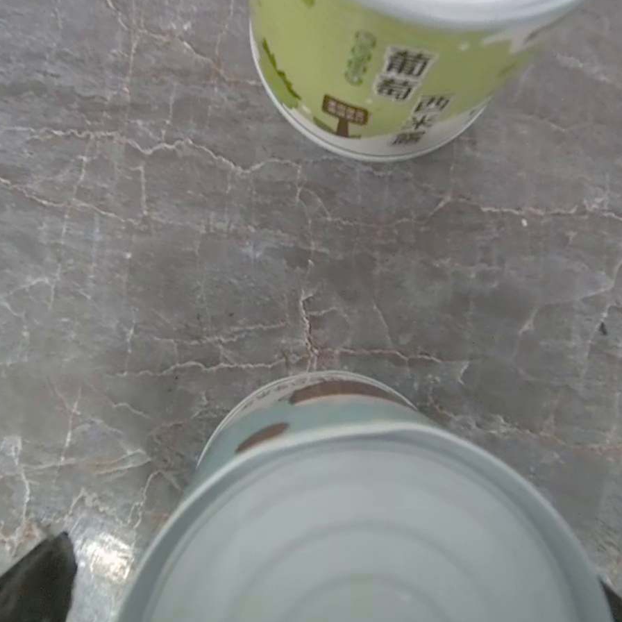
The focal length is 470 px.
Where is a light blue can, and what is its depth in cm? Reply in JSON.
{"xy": [362, 604], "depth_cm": 6.4}
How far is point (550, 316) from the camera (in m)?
0.133
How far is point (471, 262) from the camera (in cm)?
13.2
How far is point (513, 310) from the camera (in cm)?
13.2
